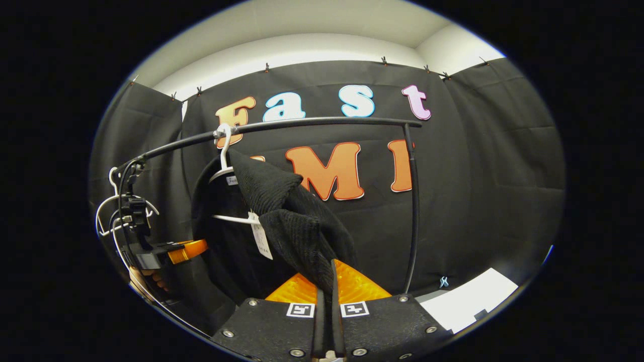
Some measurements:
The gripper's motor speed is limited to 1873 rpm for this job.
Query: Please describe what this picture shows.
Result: A wide-angle view shows a gripper with orange parts in front of a black clothing rack holding a dark knitted garment and white hangers, with large decorative letters on a black curtain behind it.
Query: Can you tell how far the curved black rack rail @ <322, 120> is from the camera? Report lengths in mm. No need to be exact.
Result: 285 millimeters
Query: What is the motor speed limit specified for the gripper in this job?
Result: 1873 rpm
